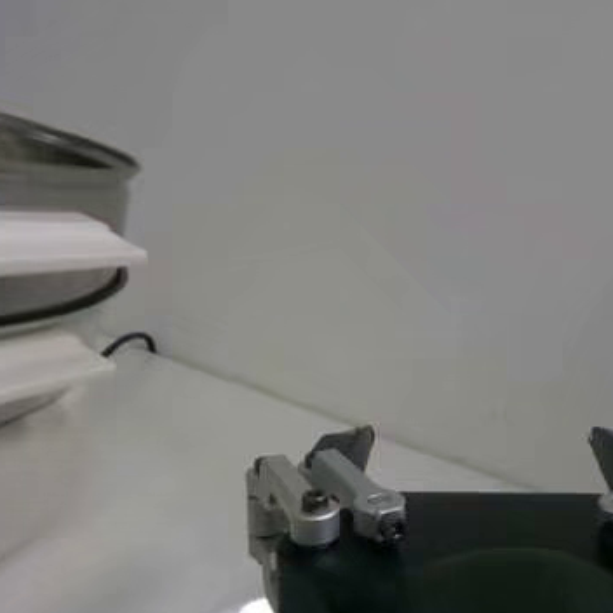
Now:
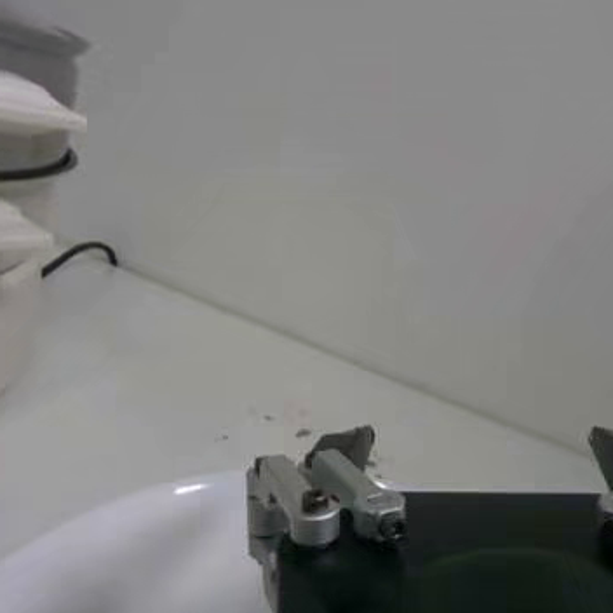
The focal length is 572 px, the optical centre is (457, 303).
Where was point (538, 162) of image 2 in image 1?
[572, 234]
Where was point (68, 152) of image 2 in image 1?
[120, 268]
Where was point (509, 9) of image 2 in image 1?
[534, 88]
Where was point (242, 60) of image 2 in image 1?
[275, 149]
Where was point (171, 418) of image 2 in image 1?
[223, 522]
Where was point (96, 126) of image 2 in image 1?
[136, 219]
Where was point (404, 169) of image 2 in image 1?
[438, 247]
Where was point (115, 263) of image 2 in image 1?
[155, 351]
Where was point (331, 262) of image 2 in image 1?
[369, 340]
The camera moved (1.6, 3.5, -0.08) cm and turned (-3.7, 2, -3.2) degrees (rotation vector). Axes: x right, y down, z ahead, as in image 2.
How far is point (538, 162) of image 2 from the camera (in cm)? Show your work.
Same point in image 1: (572, 234)
Lens distortion: small
Without the rotation = (572, 234) rotated by (3.7, -2, 3.2) degrees = (557, 203)
Shift in y = 203 - 162 = 41 px
Pixels from centre = 203 - 303 = -100 px
Depth = (focal length * move down - pixels from centre * move ahead) / shift = (572 * 3.5 - (-100) * (-0.08)) / 41 = (2002 - 8) / 41 = 1994 / 41 = 48.6 cm
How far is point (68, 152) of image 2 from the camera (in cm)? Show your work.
Same point in image 1: (120, 268)
Lens distortion: small
Without the rotation = (120, 268) rotated by (3.7, -2, 3.2) degrees = (94, 210)
Shift in y = 210 - 152 = 58 px
Pixels from centre = 210 - 303 = -93 px
Depth = (focal length * move down - pixels from centre * move ahead) / shift = (572 * 3.5 - (-93) * (-0.08)) / 58 = (2002 - 7.44) / 58 = 1994.56 / 58 = 34.4 cm
